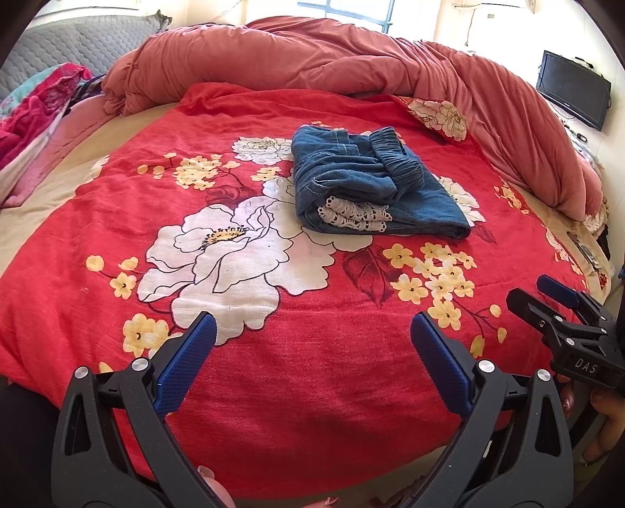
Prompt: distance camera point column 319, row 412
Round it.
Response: 10 centimeters

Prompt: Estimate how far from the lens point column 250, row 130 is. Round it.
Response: 38 centimeters

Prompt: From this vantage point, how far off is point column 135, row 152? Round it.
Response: 27 centimeters

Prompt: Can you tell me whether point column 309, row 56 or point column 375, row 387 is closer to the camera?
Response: point column 375, row 387

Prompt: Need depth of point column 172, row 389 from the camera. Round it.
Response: 6 centimeters

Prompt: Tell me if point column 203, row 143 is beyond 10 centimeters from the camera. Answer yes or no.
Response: yes

